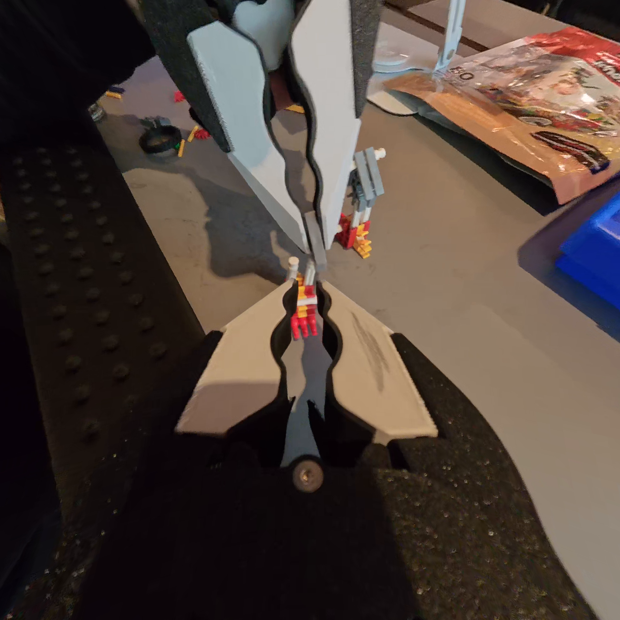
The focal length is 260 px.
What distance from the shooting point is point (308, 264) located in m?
0.162

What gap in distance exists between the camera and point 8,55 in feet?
0.621

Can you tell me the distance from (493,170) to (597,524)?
0.282 meters

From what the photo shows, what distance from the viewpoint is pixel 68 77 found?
0.210 m

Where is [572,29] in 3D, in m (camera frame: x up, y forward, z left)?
(0.423, 0.392, -0.395)

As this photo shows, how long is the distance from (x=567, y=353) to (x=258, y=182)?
22.7 centimetres

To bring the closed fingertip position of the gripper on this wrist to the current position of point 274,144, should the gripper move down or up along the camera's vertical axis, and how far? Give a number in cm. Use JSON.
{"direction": "up", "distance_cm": 6.2}

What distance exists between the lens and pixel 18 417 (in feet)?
0.635

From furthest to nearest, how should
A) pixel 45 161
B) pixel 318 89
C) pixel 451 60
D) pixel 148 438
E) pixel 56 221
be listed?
1. pixel 451 60
2. pixel 45 161
3. pixel 56 221
4. pixel 318 89
5. pixel 148 438

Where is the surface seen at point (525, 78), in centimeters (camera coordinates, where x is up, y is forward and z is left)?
(28.7, 32.3, -26.8)

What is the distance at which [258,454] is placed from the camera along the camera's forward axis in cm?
15.2

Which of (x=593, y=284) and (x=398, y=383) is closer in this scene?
(x=398, y=383)

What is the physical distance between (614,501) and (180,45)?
0.988 feet

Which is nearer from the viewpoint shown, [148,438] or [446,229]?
[148,438]

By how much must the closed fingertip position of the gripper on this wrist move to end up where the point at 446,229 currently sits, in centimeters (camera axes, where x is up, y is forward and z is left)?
(5.6, 7.6, -11.9)

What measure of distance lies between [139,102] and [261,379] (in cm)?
43.0

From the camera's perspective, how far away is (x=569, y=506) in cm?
14.0

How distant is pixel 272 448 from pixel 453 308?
6.29 inches

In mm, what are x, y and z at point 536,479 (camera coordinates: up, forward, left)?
(-95, 146, -127)

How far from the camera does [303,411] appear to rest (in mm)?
165

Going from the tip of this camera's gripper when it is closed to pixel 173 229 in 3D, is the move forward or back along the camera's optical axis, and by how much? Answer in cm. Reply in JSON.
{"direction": "forward", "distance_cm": 8.2}

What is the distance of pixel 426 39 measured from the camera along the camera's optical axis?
0.389 m

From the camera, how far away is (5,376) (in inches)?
7.51

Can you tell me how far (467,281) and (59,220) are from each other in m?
0.332

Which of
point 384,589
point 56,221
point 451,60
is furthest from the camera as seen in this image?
point 451,60

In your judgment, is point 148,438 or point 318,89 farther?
point 318,89

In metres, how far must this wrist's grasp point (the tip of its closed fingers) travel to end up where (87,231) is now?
0.191
